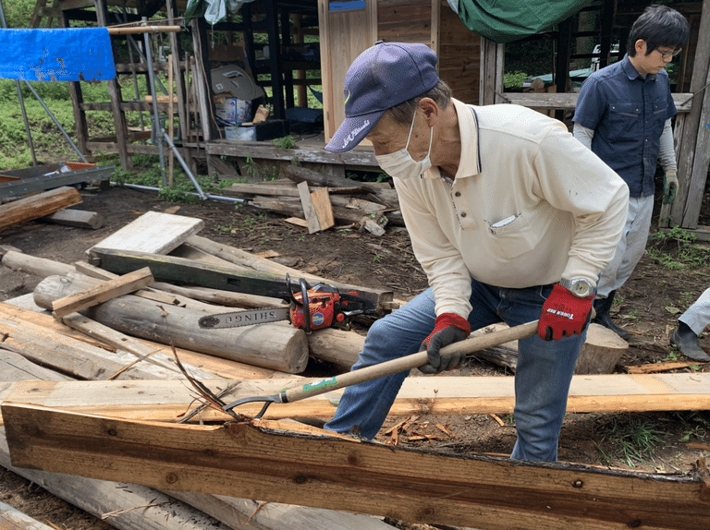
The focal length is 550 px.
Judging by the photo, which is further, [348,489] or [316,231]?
[316,231]

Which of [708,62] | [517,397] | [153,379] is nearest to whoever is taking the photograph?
[517,397]

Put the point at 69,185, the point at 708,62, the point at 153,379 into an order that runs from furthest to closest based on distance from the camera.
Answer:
the point at 69,185
the point at 708,62
the point at 153,379

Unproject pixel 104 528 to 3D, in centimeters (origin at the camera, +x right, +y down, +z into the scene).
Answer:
(-117, 123, 256)

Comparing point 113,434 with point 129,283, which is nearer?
point 113,434

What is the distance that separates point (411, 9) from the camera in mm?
8019

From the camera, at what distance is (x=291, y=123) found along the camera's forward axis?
1227 centimetres

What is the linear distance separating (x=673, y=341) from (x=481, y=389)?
6.86 feet

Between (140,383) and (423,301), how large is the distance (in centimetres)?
169

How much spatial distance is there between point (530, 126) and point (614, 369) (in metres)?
2.45

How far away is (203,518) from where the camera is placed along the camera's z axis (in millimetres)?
2376

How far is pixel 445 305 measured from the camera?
7.39 feet

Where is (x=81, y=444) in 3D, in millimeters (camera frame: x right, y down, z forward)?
(-982, 646, 1974)

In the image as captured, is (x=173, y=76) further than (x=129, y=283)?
Yes

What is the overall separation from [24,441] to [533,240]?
2009 millimetres

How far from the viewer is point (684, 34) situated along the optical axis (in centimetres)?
355

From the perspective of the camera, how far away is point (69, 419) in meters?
1.92

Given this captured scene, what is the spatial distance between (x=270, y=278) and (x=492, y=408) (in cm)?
227

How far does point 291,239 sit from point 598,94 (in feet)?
14.0

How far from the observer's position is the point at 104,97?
18.4m

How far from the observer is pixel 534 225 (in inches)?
80.6

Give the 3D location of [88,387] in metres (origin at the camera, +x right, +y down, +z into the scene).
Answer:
(-1.46, 0.67, 3.01)

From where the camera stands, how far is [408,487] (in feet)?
6.04
